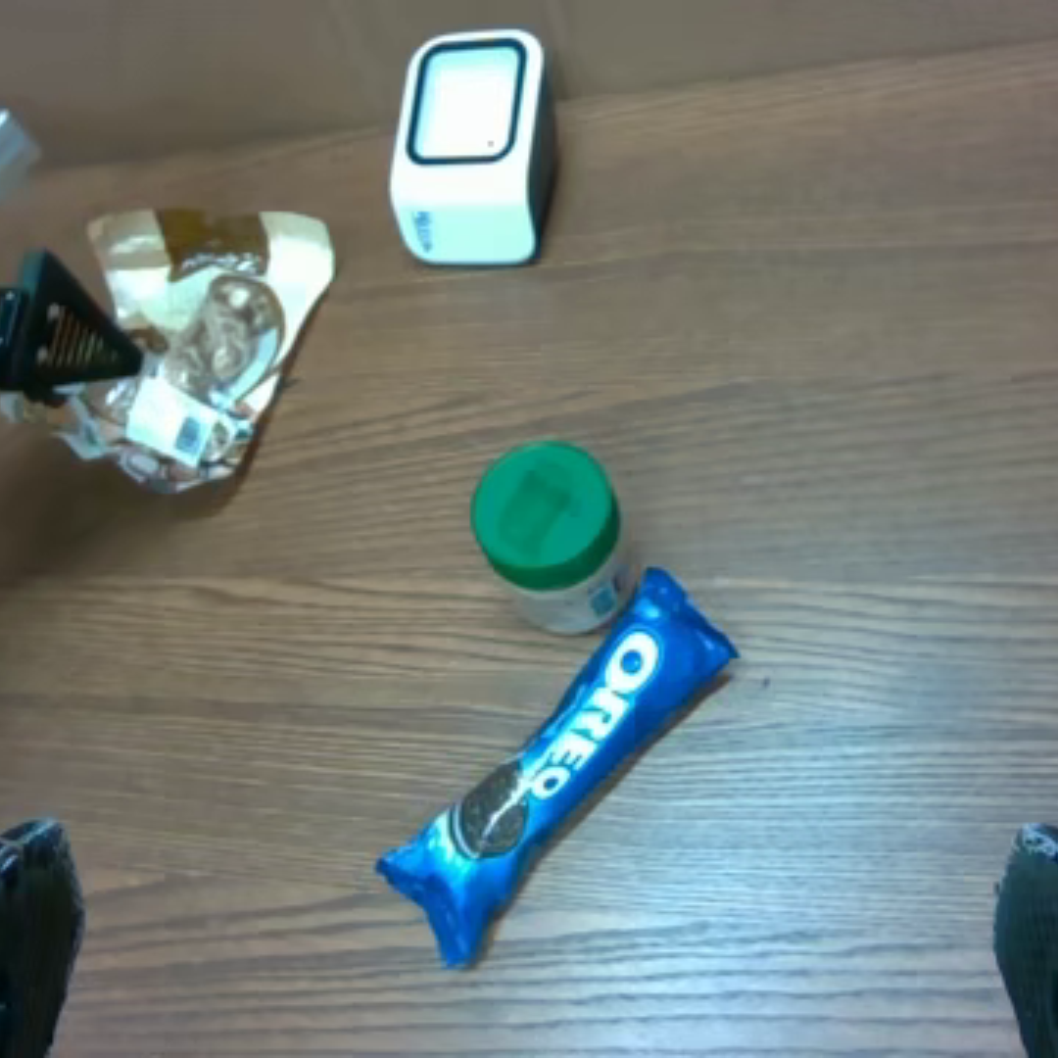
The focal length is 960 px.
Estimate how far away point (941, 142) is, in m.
0.579
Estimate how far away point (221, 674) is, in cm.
52.6
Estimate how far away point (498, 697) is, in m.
0.482
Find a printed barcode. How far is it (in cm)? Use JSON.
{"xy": [192, 436], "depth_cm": 57.6}
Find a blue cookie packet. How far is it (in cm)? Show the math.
Position in the image: (459, 868)
Opposite edges: (425, 910), (699, 615)
Span in the image = sqrt((699 - 425)**2 + (910 - 615)**2) = 403 px
Actual span ~ 17.9 cm
Distance = focal length * actual span / span in the image = 960 * 17.9 / 403 = 42.6 cm
